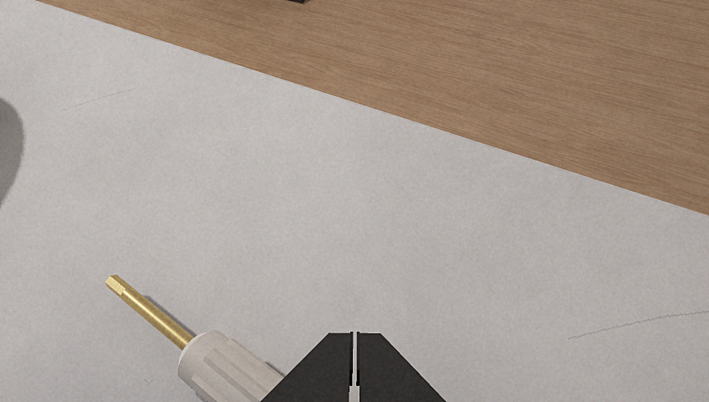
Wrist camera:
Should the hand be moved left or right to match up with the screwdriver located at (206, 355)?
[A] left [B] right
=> A
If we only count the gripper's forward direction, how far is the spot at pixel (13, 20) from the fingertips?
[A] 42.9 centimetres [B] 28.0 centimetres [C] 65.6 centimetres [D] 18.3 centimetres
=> D
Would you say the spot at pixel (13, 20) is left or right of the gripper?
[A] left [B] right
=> A
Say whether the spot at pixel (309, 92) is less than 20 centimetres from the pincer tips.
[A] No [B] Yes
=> B
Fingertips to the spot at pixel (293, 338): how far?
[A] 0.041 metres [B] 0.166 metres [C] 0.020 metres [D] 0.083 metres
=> A
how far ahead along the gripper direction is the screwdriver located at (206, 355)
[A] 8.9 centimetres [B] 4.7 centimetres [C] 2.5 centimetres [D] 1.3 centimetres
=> D
